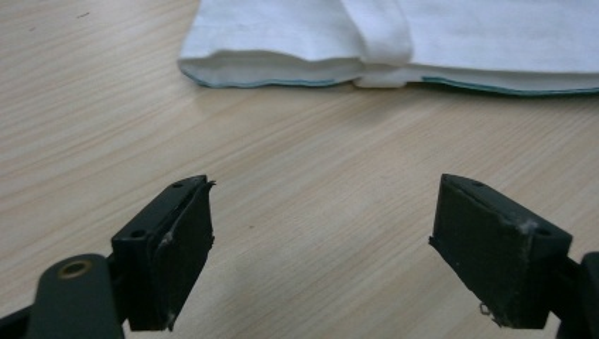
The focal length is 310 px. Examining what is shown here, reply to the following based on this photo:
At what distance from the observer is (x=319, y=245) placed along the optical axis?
0.129 meters

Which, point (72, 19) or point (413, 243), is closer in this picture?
point (413, 243)

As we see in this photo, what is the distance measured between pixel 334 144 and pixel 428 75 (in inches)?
2.79

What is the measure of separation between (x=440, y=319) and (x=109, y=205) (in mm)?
149

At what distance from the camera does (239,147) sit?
6.14 inches

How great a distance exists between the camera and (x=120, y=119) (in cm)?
16.6

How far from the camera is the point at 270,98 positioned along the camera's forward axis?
173 millimetres

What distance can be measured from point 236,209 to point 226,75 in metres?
0.086

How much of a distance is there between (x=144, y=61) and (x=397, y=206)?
172mm

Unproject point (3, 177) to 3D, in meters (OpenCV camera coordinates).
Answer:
(-0.144, 0.004, 0.148)

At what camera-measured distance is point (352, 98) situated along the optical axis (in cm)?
17.5

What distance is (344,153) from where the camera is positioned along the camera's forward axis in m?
0.154

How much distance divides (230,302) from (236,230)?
0.096 ft

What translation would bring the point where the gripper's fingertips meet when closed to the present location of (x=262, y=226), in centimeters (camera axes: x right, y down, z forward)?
(-2.6, 1.8, 2.1)

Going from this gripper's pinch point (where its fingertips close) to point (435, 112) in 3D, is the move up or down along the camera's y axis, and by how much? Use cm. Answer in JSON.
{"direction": "up", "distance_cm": 3.9}

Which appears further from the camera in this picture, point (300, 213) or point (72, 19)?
point (72, 19)

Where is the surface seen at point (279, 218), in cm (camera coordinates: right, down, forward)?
(-0.9, 2.1, 13.6)

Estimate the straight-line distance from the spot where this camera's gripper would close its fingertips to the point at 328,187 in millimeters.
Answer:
31

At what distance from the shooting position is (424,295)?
0.119 metres

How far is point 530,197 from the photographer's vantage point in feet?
0.459

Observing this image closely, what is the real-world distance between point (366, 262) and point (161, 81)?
0.498ft

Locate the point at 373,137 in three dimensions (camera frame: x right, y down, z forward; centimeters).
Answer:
(3.8, -1.7, 16.0)

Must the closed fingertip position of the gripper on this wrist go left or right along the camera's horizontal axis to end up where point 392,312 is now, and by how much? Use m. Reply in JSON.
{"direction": "right", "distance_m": 0.026}

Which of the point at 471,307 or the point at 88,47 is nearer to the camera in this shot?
the point at 471,307

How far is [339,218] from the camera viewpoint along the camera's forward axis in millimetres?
135

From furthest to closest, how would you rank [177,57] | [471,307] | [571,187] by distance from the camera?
[177,57] → [571,187] → [471,307]

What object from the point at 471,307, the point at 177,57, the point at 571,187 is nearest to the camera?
the point at 471,307
